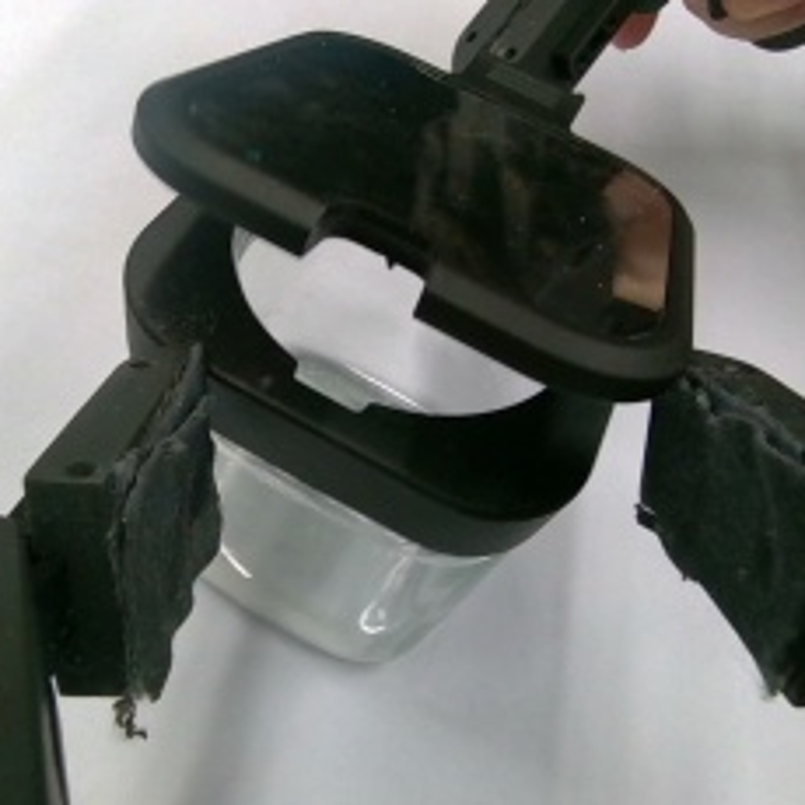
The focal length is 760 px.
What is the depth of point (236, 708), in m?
0.155
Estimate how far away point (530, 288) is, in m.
0.107
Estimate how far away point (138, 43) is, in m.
0.270
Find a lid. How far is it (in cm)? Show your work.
Pixel: (320, 138)
Endpoints: (195, 71), (687, 325)
Size in pixels = √((687 − 195)² + (325 − 71)²) = 554 px
Actual size ≈ 7.3 cm
Depth = focal length × actual size ÷ size in pixels = 760 × 7.3 ÷ 554 = 10.0 cm
